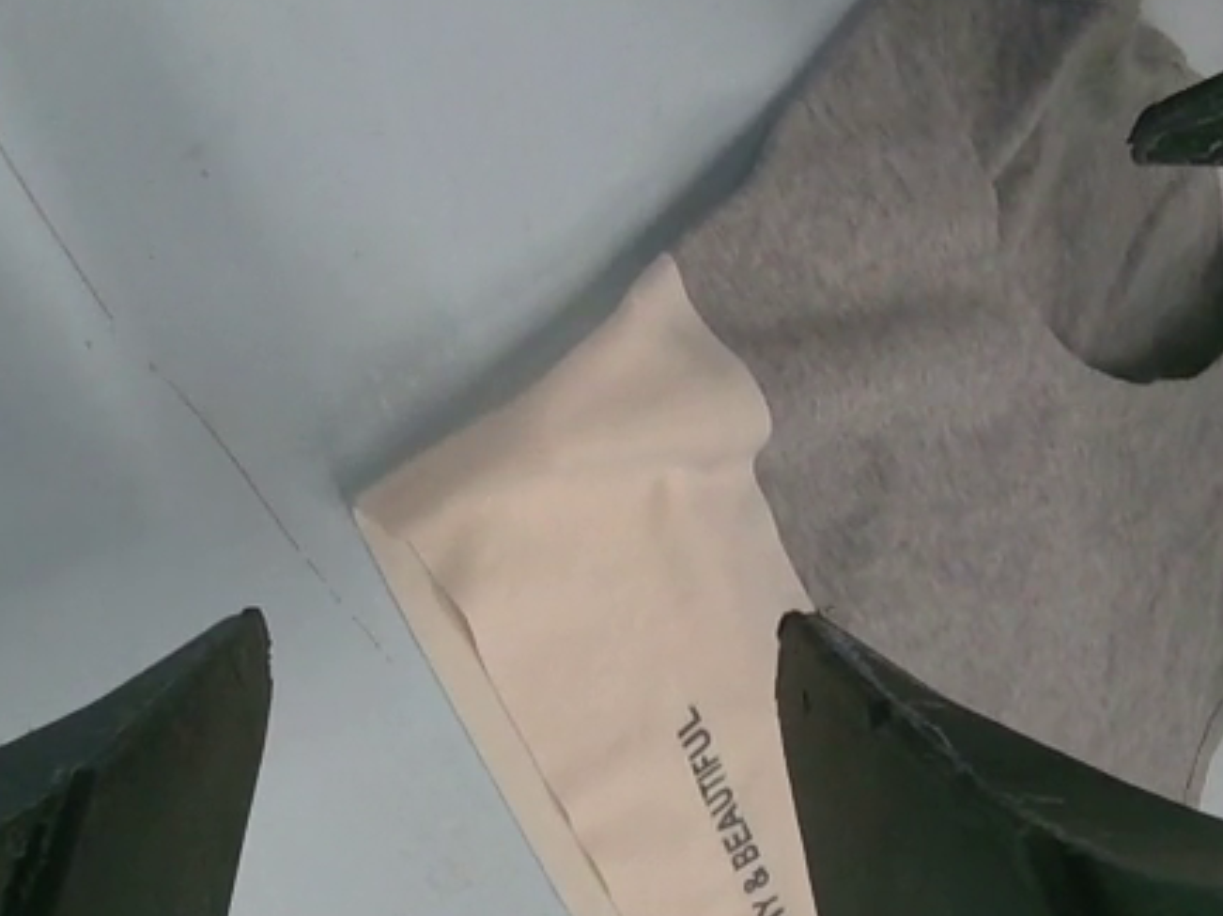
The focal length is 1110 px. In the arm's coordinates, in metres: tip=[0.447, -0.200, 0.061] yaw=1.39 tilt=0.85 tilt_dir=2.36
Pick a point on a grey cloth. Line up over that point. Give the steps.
Grey cloth: pixel (1007, 333)
Spot straight below the gripper: (367, 542)
Gap right in the picture ≈ 0.169 m
Gap up in the picture ≈ 0.027 m
Picture right, in the arm's axes = (cos(yaw), sin(yaw)) = (cos(1.39), sin(1.39)) = (0.180, 0.984)
Picture up, in the arm's axes = (-sin(yaw), cos(yaw)) = (-0.984, 0.180)
Move = gap right × picture right + gap up × picture up = 0.169 × (0.180, 0.984) + 0.027 × (-0.984, 0.180) = (0.004, 0.171) m
Goal = tip + move = (0.447, -0.200) + (0.004, 0.171) = (0.451, -0.029) m
Length of the move = √(0.004² + 0.171²) = 0.171 m
Lined up to begin with (within 0.02 m)? 0.171 ≥ 0.02, so no
